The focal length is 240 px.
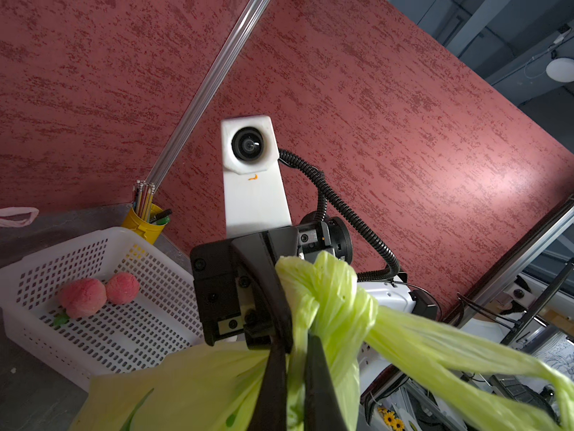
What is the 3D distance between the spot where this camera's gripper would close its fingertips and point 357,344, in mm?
26

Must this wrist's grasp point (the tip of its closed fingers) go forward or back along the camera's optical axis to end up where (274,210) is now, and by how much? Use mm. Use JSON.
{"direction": "forward", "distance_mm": 78}

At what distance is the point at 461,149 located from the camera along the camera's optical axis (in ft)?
2.22

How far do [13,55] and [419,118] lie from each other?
857mm

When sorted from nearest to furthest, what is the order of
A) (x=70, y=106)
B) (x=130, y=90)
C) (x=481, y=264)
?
(x=70, y=106) < (x=130, y=90) < (x=481, y=264)

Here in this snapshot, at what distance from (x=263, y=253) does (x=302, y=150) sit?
662 millimetres

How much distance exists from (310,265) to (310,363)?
0.140 feet

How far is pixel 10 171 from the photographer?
479 mm

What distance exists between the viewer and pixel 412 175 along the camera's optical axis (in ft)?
2.33

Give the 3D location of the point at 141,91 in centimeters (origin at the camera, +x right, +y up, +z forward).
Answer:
(-35.6, 28.4, 60.0)

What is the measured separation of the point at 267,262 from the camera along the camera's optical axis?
0.13m

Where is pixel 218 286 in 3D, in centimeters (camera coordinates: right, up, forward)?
(-4.5, -4.4, 16.2)

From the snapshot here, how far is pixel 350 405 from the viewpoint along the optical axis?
0.323ft

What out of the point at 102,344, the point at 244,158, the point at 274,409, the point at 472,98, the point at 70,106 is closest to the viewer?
the point at 274,409

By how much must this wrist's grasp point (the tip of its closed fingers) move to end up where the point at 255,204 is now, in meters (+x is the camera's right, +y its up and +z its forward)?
(-0.024, 0.057, 0.075)

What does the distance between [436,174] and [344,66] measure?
401 mm

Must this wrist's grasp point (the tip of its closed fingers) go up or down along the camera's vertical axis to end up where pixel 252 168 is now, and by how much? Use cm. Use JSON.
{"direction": "up", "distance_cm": 7.9}

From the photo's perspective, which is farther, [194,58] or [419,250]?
[419,250]

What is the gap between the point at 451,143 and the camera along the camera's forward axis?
0.68 meters

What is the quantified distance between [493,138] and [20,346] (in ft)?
3.57

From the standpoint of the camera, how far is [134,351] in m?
0.48

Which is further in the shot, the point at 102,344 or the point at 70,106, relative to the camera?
the point at 70,106

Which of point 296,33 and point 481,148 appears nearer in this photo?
point 481,148

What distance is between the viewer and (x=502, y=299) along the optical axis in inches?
27.07

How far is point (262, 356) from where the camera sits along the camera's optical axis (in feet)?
0.47

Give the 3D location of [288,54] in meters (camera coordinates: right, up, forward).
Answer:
(0.006, 0.460, 0.734)

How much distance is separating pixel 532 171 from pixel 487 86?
0.834ft
